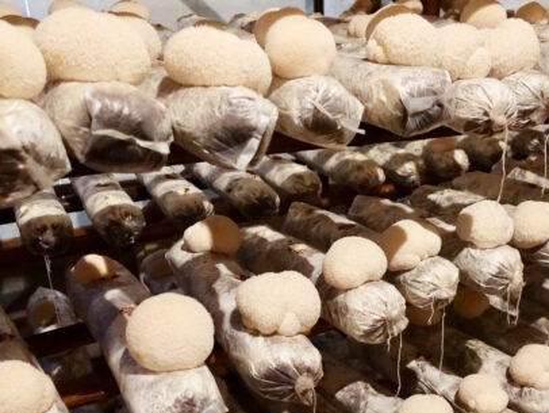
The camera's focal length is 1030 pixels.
**Question:** I want to know how far the clear plastic bag at (110, 125) is from the camera.
A. 169.8 centimeters
B. 89.8 centimeters
**Answer:** B. 89.8 centimeters

